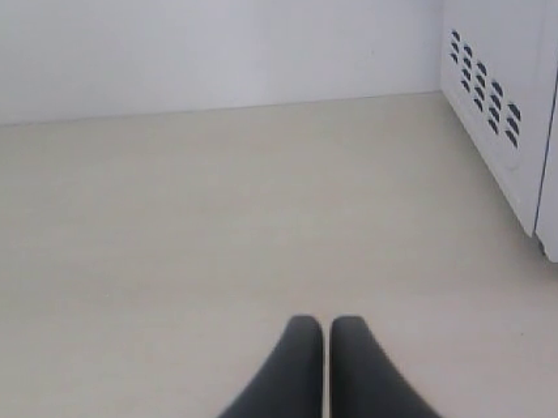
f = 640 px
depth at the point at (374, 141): 58 cm.
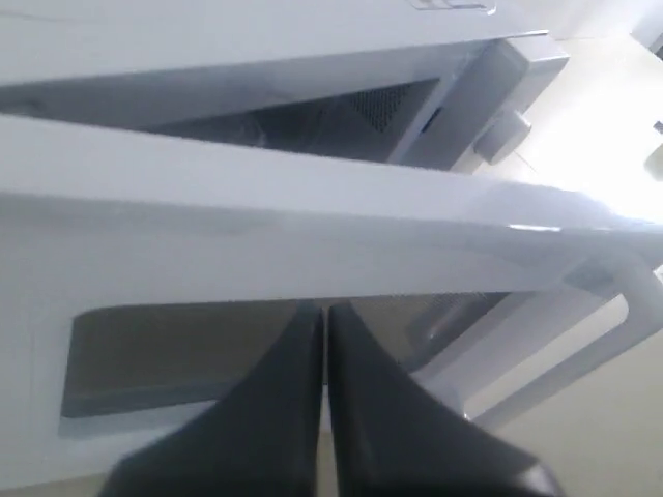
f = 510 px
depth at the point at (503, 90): 35 cm.
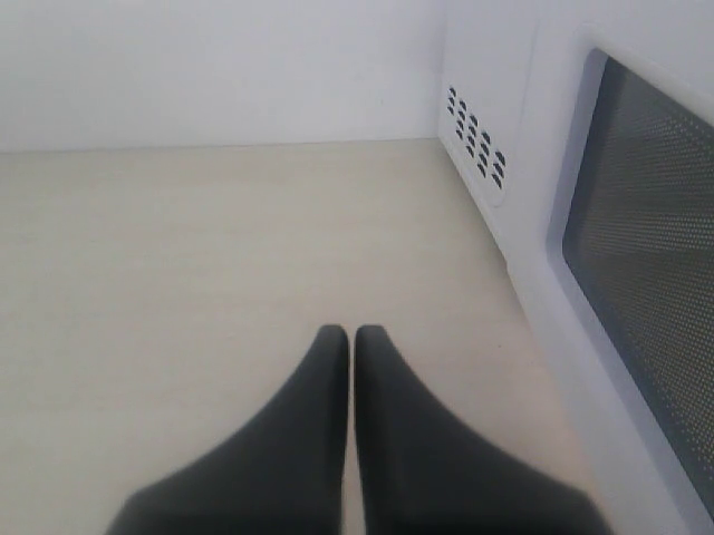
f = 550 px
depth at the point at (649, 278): 26 cm.
